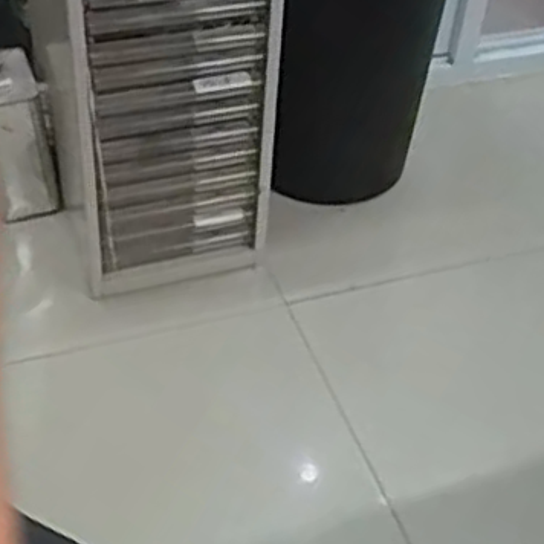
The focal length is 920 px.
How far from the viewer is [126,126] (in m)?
1.245

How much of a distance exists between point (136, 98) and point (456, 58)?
3.028 feet

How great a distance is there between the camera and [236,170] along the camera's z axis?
1338mm

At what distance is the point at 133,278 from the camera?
4.787 feet

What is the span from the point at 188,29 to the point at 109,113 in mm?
160

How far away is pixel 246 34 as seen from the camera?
119.0 centimetres

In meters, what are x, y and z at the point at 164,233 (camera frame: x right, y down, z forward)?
(-0.163, -0.059, 1.381)

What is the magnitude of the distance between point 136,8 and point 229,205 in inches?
14.16

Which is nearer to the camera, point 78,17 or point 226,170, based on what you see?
point 78,17

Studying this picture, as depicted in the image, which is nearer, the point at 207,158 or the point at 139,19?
the point at 139,19

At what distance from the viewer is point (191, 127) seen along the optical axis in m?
1.264

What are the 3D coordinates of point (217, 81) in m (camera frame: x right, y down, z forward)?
(-0.073, -0.257, 1.225)

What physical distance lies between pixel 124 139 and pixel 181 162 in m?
0.090

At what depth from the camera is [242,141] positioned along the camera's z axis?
4.293 ft

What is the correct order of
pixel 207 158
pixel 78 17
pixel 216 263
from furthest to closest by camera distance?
pixel 216 263
pixel 207 158
pixel 78 17

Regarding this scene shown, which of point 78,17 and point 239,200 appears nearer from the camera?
point 78,17

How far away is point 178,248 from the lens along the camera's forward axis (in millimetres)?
1416

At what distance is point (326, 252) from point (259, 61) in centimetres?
45.3

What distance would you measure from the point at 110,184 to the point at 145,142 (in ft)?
0.286

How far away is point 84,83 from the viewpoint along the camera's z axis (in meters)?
1.166

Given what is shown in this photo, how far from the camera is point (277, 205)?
1.582m

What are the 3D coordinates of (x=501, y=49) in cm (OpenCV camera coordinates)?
(50.1, -48.5, 199.2)

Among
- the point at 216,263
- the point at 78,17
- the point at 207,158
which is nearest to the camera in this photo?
the point at 78,17
